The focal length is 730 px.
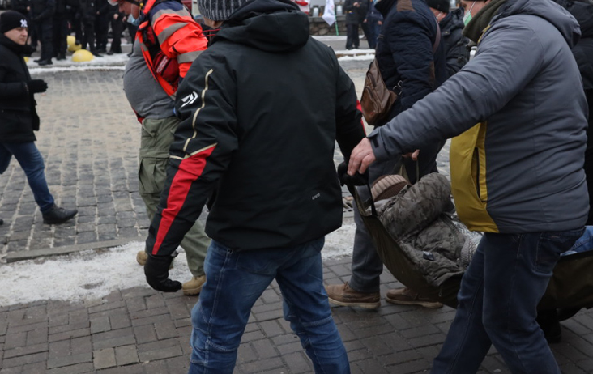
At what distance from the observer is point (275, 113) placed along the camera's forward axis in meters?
2.82

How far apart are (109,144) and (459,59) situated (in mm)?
5566

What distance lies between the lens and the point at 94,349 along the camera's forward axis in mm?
4254

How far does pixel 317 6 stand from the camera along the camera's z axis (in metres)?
28.4

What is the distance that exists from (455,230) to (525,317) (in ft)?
4.95

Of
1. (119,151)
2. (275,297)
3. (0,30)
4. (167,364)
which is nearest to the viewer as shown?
(167,364)

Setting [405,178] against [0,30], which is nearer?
[405,178]

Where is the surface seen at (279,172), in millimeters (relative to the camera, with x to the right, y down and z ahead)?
(-62, -56, 2861)

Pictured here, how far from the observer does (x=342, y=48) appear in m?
20.4

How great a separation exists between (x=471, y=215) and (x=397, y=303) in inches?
70.7

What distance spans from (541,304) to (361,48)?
18101 mm

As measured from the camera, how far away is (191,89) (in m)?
2.79

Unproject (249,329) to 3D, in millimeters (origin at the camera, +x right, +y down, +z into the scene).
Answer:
(-273, 835, 4394)

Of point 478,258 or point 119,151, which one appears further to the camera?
point 119,151

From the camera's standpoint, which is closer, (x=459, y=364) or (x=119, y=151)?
(x=459, y=364)

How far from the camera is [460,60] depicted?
16.6 ft

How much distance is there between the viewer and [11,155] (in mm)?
6681

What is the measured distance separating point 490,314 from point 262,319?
1802 millimetres

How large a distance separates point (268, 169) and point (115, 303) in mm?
2410

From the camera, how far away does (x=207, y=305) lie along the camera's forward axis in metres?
3.03

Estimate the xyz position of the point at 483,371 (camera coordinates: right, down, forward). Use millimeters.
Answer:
(993, 984, 3854)

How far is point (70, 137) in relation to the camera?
9.76m

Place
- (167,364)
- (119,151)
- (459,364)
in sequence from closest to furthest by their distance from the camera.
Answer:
1. (459,364)
2. (167,364)
3. (119,151)
